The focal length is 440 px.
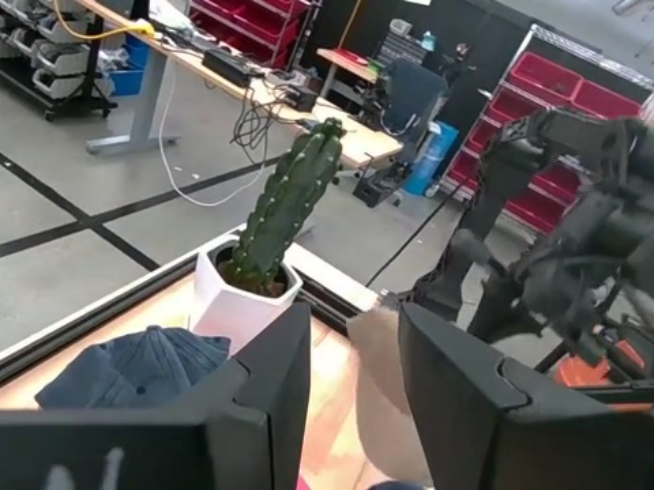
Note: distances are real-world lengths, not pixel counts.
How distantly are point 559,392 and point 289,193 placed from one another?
0.457 m

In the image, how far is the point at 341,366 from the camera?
0.726 metres

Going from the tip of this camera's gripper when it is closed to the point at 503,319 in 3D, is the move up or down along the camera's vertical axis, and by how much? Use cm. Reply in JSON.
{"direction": "down", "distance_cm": 5.7}

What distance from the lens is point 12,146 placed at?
2497mm

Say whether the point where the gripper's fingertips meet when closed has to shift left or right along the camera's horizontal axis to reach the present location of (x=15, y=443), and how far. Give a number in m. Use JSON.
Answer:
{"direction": "left", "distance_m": 0.032}

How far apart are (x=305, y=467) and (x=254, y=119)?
202.6 cm

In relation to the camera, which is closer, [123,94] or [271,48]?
[123,94]

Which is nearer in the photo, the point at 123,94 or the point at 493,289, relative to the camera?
the point at 493,289

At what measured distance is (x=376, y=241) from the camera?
11.386 ft

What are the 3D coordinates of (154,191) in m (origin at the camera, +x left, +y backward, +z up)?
(1.095, -2.770, 0.341)

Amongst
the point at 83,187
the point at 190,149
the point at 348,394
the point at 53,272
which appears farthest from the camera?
the point at 190,149

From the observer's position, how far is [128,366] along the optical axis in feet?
1.507

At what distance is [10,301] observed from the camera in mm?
1654

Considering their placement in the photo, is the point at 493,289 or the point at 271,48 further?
the point at 271,48

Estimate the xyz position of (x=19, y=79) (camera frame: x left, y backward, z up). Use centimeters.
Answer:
(206.4, -289.3, 111.2)

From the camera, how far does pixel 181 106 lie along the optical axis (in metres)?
4.163

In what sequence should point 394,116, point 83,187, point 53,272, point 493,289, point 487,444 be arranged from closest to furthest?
point 487,444 < point 493,289 < point 53,272 < point 83,187 < point 394,116

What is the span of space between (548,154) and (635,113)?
4950 mm

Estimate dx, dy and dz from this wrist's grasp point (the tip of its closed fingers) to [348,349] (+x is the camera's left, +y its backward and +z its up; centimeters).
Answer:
(-2.9, -66.3, -16.3)

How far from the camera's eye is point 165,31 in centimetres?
247.2

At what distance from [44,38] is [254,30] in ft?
10.731

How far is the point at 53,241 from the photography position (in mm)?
2017

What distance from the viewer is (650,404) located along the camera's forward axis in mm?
639

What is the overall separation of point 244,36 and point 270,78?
3.591 meters

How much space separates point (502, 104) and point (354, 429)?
16.948 feet

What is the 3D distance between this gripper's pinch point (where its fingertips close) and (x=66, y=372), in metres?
0.413

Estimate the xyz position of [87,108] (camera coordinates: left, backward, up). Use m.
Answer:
(1.752, -3.175, 1.002)
